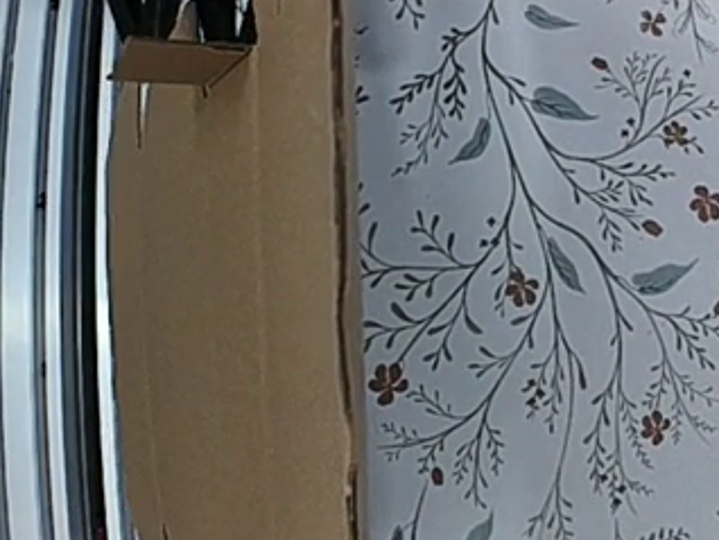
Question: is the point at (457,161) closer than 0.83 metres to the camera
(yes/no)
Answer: yes

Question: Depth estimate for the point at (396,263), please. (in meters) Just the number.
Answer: 0.357

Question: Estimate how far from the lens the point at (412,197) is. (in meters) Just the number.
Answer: 0.359

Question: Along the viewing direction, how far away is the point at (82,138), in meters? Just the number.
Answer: 0.396

